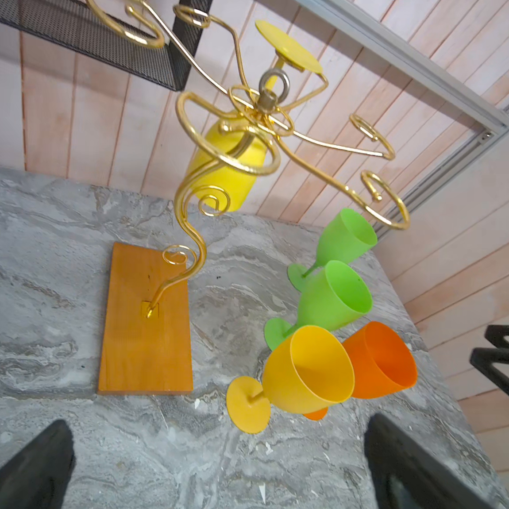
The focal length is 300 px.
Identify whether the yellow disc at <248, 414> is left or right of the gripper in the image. Right
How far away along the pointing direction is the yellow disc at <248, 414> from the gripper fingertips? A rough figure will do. Around 221 mm
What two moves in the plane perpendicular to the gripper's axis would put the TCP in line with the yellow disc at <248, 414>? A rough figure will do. Right 42 mm / down 283 mm
